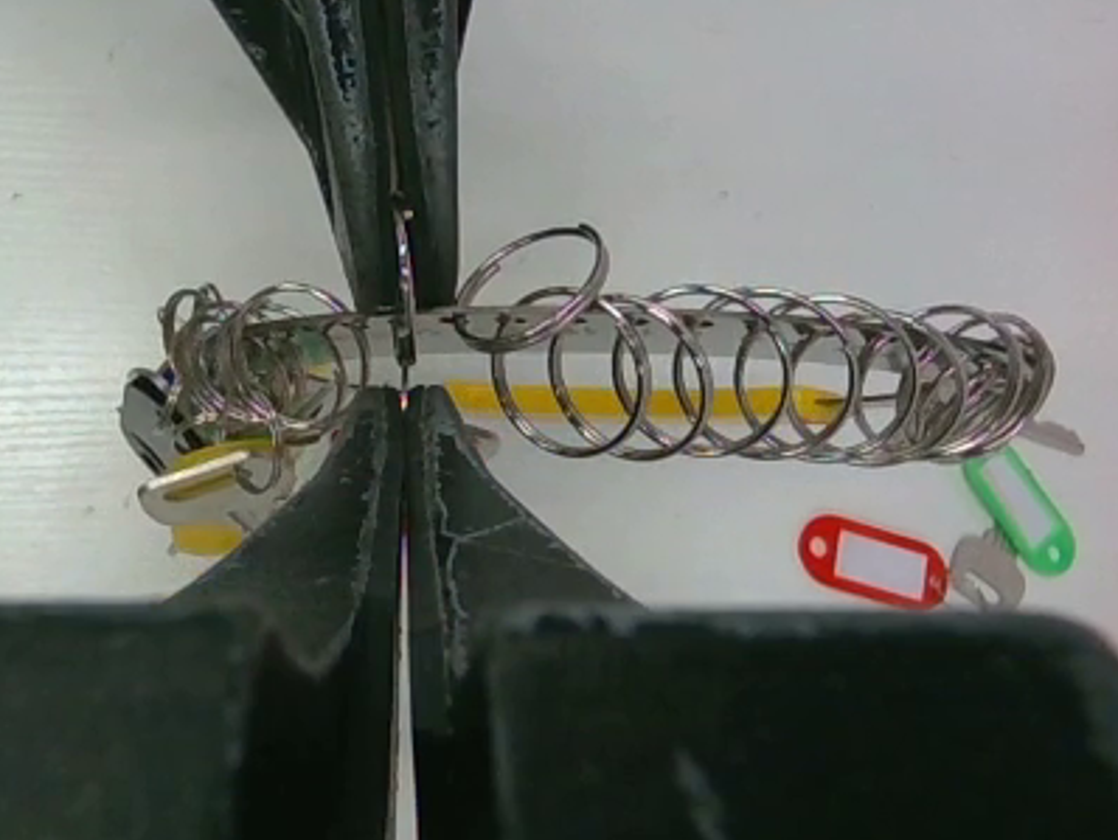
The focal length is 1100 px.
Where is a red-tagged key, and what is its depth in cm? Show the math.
Pixel: (849, 557)
Edges: (802, 542), (945, 584)
Size in the image = √((945 − 802)² + (584 − 542)²) = 149 px
True size ≈ 4.8 cm
Distance = focal length × true size / size in the image = 1100 × 4.8 / 149 = 35.4 cm
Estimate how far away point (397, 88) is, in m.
0.134
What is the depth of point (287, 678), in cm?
3.9
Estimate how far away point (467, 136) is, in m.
0.368
